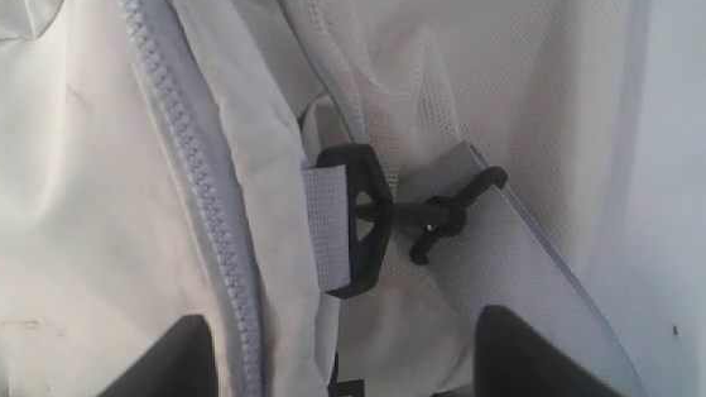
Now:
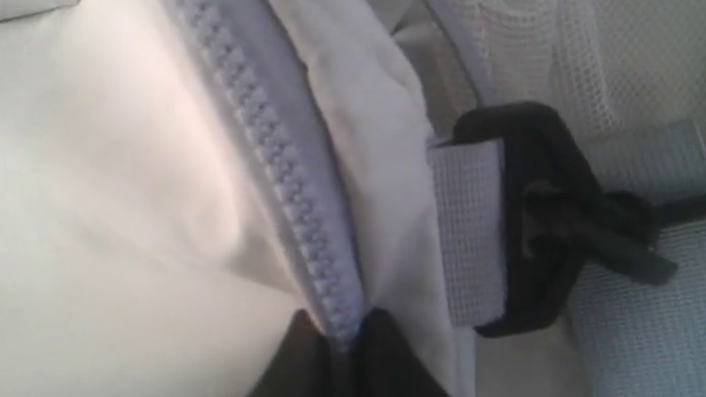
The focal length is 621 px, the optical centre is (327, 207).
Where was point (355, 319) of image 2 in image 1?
moved
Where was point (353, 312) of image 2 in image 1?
moved
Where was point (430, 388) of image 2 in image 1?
on the gripper
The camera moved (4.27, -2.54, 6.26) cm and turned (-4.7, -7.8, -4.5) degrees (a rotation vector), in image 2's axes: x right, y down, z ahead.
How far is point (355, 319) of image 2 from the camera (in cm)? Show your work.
In image 1: it moved, so can't triangulate
Depth ≈ 10.7 cm
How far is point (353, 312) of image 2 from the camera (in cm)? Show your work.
In image 1: it moved, so can't triangulate
Depth ≈ 10.7 cm
